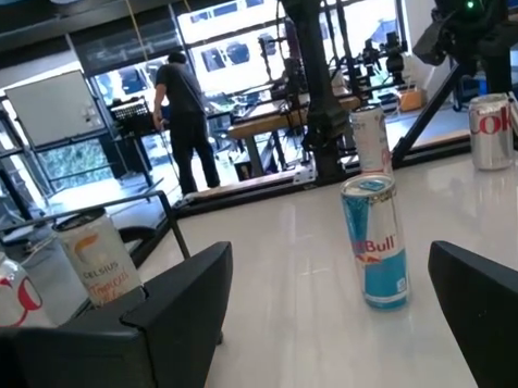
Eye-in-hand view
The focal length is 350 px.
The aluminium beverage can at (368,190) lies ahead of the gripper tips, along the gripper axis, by 21.3cm.
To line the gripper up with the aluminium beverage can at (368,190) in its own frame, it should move 5.4cm right and 5.2cm down.
